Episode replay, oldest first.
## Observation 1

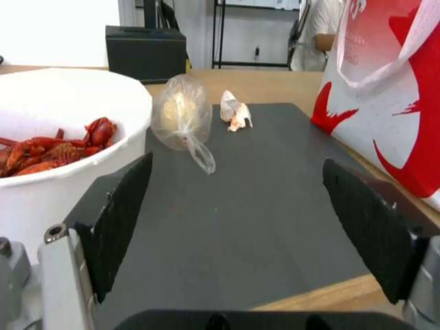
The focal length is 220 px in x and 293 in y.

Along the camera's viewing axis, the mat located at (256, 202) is 312 mm out.
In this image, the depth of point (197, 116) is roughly 388 mm.
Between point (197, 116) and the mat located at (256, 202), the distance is 155 mm.
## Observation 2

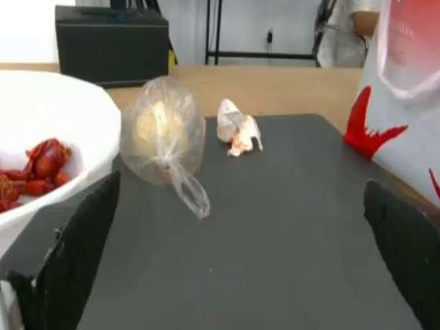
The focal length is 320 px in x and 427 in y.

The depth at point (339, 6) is 2386 mm.
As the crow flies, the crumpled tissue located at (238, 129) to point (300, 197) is 129 mm.
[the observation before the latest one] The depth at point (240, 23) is 3363 mm.
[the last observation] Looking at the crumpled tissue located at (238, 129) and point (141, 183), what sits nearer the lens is point (141, 183).
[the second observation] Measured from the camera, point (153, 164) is 386 mm away.
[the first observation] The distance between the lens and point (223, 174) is 352 mm.
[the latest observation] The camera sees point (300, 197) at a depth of 402 mm.
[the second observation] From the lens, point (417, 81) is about 373 mm away.
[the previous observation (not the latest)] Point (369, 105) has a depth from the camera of 365 mm.
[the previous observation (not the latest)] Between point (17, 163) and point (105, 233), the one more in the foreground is point (105, 233).
